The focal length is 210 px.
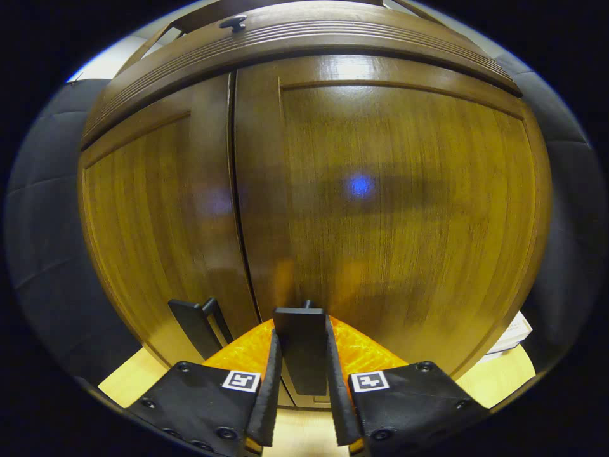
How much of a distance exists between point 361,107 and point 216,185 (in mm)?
108

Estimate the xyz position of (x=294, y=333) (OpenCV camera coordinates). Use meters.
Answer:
(-0.006, 0.074, 0.110)

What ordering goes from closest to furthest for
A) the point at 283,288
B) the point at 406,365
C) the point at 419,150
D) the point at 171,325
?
the point at 406,365, the point at 419,150, the point at 283,288, the point at 171,325

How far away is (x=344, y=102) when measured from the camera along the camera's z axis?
3.90 inches

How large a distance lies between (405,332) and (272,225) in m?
0.153

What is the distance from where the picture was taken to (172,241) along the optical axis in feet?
0.461

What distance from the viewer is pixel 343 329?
0.375ft

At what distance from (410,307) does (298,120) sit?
171 mm

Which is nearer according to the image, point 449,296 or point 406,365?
point 406,365

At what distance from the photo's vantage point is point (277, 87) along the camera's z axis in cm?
10.0

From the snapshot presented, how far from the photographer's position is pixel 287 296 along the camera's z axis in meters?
0.140

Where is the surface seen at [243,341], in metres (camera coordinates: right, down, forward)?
(-0.036, 0.076, 0.099)

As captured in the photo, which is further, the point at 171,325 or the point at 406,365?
the point at 171,325

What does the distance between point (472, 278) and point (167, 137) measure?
277 millimetres

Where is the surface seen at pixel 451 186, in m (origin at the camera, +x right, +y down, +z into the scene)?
(0.096, -0.032, 0.105)

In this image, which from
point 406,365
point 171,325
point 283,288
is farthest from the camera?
point 171,325

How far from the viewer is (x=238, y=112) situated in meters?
0.107

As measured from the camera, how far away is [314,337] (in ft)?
0.358

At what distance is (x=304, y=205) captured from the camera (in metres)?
0.121

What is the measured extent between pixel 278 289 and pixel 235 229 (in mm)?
58

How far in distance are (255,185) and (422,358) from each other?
0.833ft

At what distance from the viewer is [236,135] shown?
0.368 feet

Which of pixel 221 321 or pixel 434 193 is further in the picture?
pixel 221 321
